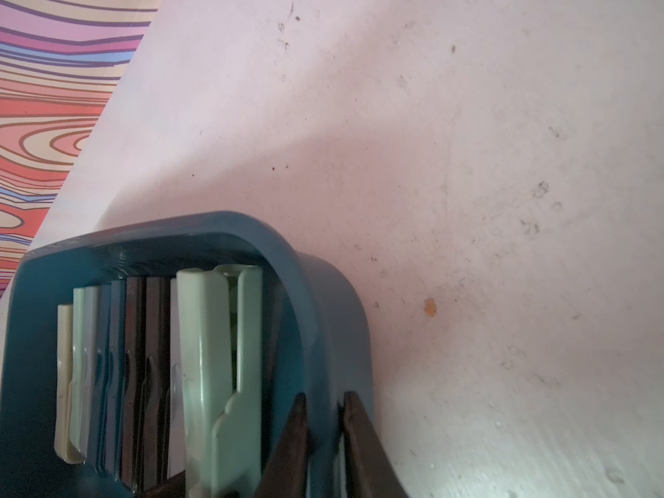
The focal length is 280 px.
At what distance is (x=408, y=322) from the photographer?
13.4cm

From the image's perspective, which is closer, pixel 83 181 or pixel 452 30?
pixel 452 30

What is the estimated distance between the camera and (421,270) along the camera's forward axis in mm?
132

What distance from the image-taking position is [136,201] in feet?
0.928

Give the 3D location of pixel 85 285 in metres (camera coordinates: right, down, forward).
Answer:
(-0.229, 0.031, 0.254)

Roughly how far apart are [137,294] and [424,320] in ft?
0.662

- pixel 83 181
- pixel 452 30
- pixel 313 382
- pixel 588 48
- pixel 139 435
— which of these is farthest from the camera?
pixel 83 181

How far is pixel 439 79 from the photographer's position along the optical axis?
134 mm

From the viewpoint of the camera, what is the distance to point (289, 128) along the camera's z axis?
0.591 ft

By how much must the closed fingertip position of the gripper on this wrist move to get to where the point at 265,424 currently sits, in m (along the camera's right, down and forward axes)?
(-0.038, 0.047, 0.071)

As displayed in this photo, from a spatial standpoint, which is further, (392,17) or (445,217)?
(392,17)

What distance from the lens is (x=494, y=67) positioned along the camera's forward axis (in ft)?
0.403

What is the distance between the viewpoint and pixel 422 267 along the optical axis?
13.2 cm

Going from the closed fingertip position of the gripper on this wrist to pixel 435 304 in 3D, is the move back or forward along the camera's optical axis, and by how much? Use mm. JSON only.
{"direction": "forward", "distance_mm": 33}

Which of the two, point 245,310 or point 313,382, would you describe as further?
point 245,310

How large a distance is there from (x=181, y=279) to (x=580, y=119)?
7.29 inches

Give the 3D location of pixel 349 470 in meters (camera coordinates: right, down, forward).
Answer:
(0.005, 0.053, 0.071)

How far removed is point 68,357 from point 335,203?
287 millimetres

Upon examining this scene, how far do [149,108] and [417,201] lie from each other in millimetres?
302

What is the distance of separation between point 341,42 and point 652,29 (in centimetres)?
13.3

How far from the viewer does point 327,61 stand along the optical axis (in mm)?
170

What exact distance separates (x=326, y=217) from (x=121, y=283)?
0.571 feet

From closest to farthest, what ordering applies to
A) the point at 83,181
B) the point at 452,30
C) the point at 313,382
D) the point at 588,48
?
1. the point at 313,382
2. the point at 588,48
3. the point at 452,30
4. the point at 83,181

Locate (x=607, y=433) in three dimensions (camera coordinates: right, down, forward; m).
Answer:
(0.095, 0.059, 0.097)

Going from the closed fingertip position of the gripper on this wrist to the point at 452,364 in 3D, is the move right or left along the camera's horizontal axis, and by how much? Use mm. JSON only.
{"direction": "right", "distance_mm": 54}

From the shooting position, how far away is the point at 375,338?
0.464 feet

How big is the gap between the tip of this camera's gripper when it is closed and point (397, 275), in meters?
0.066
